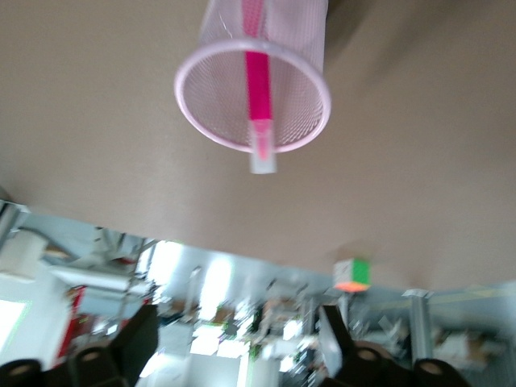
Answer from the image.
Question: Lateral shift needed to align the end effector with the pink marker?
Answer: In the left-right direction, the pink marker is displaced from the claw by 0.8 cm to the right.

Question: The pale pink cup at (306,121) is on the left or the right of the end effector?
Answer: With the gripper as reference, the pale pink cup sits to the right.

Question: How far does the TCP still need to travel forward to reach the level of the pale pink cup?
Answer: The pale pink cup lies ahead of the gripper tips, along the gripper axis, by 2.6 cm.

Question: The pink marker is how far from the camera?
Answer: In this image, the depth of the pink marker is roughly 16.2 cm.

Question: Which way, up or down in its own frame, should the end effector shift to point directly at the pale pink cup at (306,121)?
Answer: To aim directly at the pale pink cup at (306,121), the end effector must shift, in its own frame, up.

